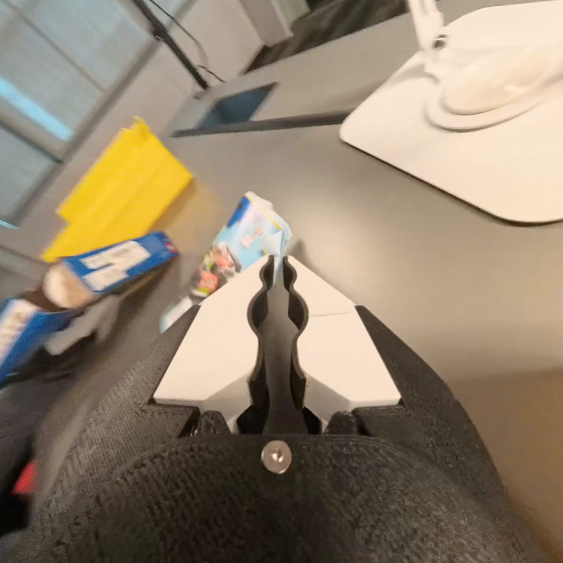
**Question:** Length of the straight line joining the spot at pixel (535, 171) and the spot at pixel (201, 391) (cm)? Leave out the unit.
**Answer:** 21.8

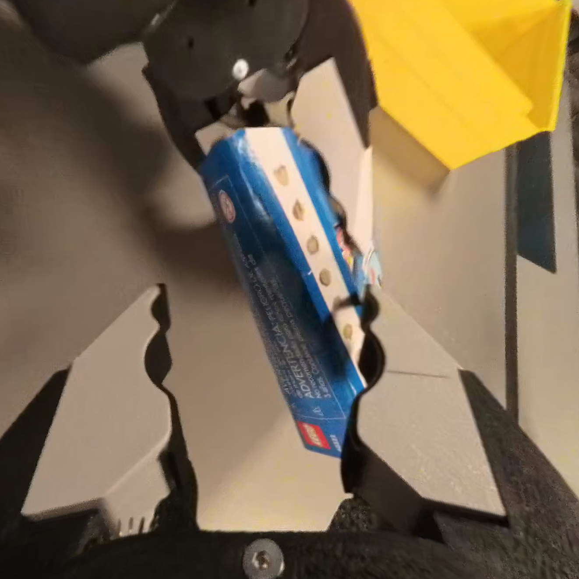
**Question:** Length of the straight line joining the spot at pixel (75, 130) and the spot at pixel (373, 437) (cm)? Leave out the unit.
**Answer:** 27.2

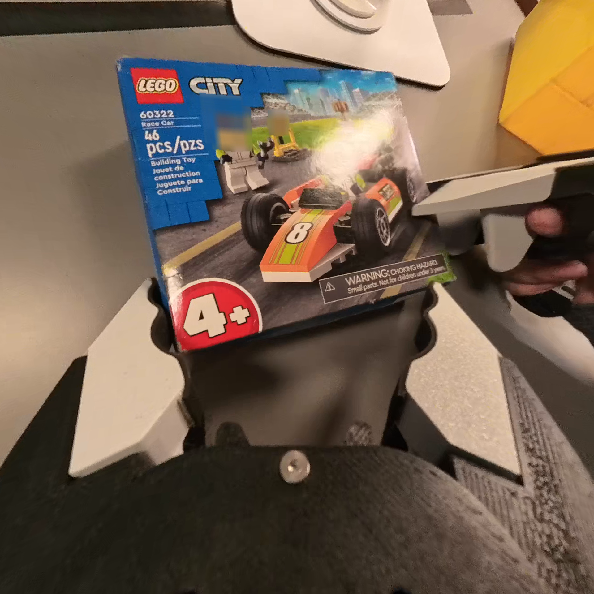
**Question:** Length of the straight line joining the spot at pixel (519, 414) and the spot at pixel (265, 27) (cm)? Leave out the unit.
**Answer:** 29.6

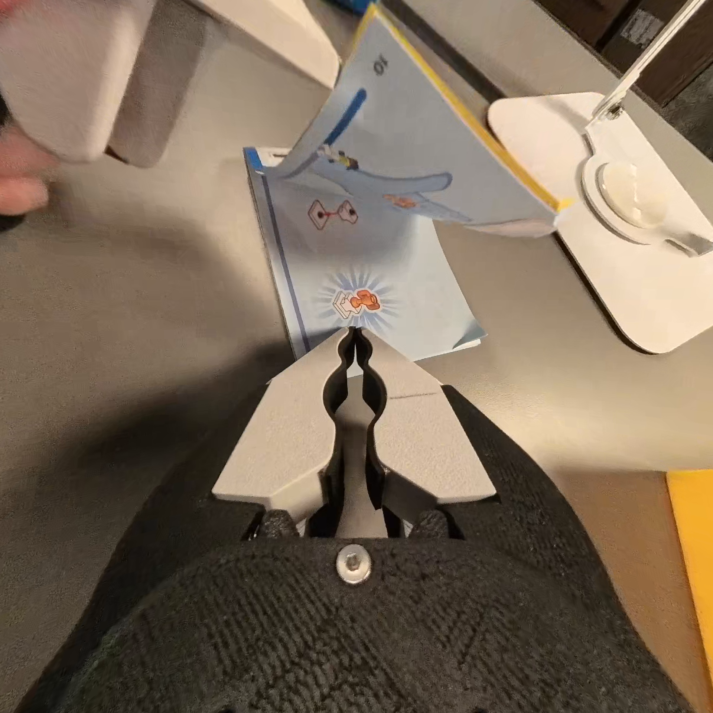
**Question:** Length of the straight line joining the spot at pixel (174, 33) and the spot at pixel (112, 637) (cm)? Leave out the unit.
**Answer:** 13.3

